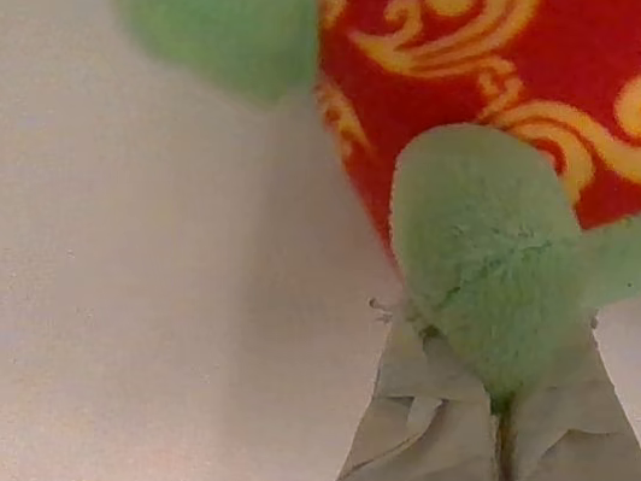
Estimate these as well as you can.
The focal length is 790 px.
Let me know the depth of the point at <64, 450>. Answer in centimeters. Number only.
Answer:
20.5
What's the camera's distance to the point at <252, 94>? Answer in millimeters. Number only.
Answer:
216
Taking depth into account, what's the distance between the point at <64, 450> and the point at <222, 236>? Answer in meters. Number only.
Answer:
0.068
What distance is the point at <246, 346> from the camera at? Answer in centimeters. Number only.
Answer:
20.9
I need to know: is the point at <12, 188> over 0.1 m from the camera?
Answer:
Yes
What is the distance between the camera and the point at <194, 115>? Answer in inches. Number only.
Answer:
8.5
